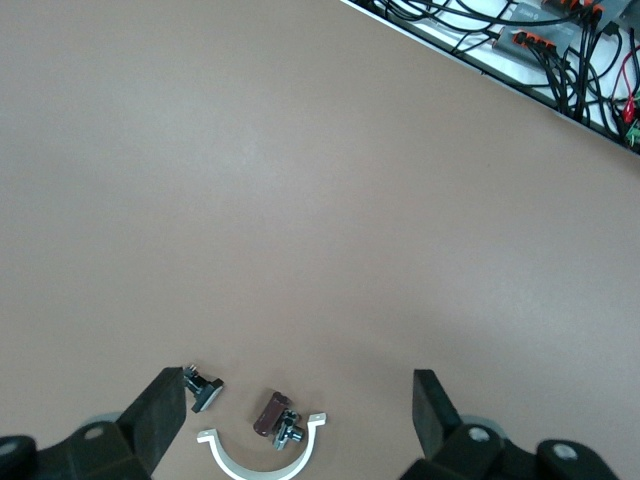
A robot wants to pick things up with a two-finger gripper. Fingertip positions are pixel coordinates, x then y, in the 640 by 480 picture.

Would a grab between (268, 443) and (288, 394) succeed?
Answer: Yes

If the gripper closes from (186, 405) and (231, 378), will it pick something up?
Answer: Yes

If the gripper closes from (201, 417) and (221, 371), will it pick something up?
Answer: Yes

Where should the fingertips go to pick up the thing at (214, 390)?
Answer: [[195, 414], [210, 367]]

